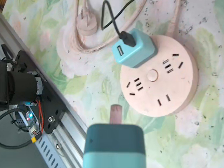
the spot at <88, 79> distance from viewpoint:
0.358 m
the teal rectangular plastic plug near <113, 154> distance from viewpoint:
0.082 m
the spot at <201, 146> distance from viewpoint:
0.248 m
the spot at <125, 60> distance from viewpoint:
0.236 m
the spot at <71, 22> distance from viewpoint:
0.389 m
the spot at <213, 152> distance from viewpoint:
0.240 m
